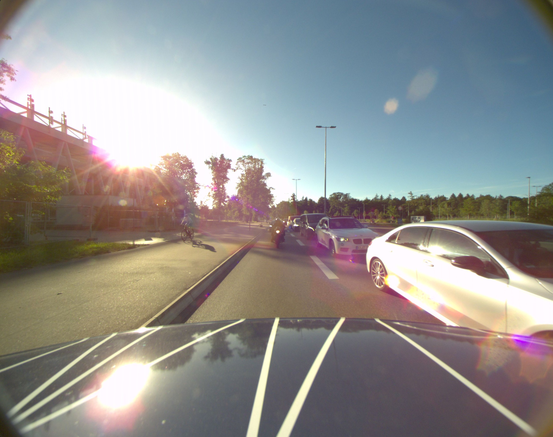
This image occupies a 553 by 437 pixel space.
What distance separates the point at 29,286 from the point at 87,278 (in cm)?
92

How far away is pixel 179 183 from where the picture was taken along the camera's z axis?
47536mm

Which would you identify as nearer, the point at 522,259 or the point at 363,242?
the point at 522,259

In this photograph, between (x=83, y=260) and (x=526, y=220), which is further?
(x=526, y=220)

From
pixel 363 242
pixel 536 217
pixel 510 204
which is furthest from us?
pixel 510 204

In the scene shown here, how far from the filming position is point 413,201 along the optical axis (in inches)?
1500

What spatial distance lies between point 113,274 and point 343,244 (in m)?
7.07

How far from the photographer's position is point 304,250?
968 centimetres

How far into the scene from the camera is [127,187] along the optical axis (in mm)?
71408

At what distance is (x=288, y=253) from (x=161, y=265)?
16.7 feet

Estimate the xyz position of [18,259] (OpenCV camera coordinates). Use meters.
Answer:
(-8.54, 1.26, 6.39)

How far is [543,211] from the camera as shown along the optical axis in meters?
19.9

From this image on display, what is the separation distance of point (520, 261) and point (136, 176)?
94766 mm

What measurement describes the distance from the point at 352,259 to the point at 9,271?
33.6ft

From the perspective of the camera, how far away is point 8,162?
26.9 feet

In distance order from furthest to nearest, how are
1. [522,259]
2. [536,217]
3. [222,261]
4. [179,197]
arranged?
[179,197] > [536,217] > [222,261] > [522,259]

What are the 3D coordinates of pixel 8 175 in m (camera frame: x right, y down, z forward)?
(-12.31, -2.07, 8.87)

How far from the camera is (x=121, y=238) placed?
45.8ft

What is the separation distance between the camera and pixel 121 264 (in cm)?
648

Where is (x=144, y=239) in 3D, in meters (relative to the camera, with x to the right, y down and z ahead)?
(-9.40, 1.30, 13.75)

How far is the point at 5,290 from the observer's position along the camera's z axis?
13.4ft

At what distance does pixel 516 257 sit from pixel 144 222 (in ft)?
91.7

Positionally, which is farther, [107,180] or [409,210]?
[107,180]
